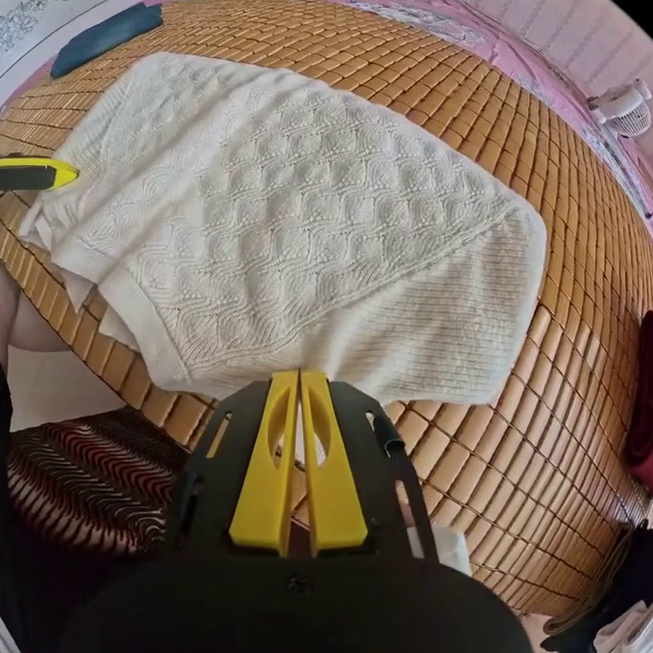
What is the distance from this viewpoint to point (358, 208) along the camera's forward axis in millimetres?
183

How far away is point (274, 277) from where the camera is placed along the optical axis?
17.0 centimetres

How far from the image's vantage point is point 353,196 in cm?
18.3

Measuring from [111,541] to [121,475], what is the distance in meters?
0.105

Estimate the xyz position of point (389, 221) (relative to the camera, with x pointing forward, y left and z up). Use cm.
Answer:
(18.2, -4.4, 7.3)

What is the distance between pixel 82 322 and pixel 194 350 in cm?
11.0

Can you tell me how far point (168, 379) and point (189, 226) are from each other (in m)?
0.106

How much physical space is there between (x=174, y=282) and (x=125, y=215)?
0.077 meters

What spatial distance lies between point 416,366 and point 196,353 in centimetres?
13.8

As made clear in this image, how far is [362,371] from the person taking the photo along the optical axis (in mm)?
163

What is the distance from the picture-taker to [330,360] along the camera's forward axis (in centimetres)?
16.3

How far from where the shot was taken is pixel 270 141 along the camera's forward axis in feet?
0.635

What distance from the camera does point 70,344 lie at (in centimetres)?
15.7

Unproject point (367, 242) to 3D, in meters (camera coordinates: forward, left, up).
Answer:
(0.179, -0.028, 0.056)

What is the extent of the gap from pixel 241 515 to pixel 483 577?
26.0 centimetres

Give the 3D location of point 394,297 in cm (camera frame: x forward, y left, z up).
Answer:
(17.3, -4.4, 1.9)

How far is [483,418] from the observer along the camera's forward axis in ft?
0.582

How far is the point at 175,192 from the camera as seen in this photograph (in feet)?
0.572
